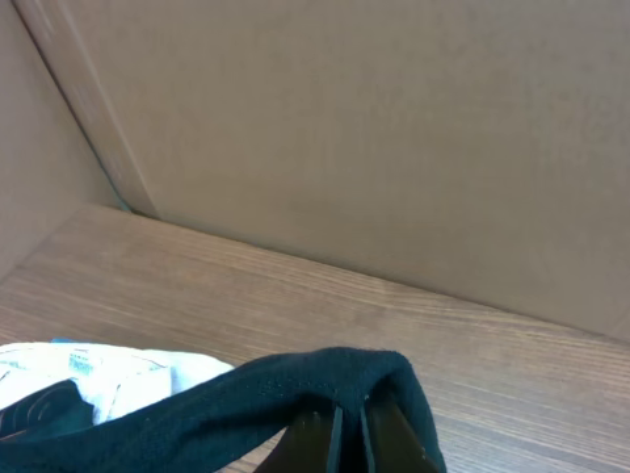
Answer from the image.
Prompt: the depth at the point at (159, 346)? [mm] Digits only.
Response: 535

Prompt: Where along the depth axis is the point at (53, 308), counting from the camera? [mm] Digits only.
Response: 580

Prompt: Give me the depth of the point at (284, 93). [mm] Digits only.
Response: 436

